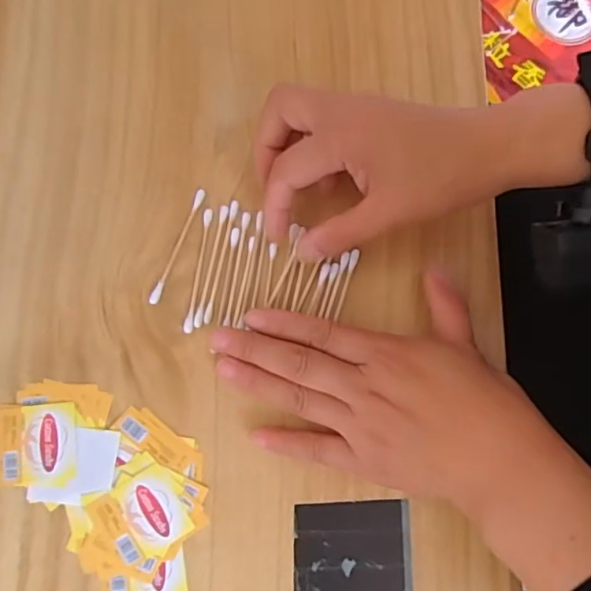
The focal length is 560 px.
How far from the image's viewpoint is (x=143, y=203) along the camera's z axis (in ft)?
1.063

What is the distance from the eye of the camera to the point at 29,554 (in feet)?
0.956

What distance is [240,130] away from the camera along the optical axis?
13.17 inches

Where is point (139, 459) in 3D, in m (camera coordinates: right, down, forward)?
(-0.082, 0.087, 0.295)

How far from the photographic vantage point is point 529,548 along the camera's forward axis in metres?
0.228

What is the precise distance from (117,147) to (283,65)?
112 millimetres

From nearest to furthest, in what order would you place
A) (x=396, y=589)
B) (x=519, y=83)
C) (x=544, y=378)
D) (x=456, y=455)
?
(x=456, y=455), (x=396, y=589), (x=544, y=378), (x=519, y=83)

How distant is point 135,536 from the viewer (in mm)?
289

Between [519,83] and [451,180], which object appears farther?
[519,83]

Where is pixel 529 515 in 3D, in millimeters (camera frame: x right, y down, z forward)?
(96, 91, 231)

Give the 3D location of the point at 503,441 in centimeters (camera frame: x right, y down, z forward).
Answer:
(9.1, 6.4, 24.5)

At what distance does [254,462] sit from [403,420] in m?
0.085

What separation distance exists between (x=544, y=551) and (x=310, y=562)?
120 mm

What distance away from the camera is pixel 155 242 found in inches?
12.60

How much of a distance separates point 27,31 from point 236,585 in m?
0.345

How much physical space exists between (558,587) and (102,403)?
230 mm

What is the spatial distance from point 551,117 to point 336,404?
0.548ft

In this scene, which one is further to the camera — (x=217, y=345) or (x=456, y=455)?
(x=217, y=345)

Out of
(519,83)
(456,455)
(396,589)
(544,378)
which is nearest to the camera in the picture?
(456,455)

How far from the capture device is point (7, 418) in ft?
0.986

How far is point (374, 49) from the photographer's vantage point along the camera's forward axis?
1.158 feet

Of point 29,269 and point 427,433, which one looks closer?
point 427,433

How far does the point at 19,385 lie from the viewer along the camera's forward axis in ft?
0.998
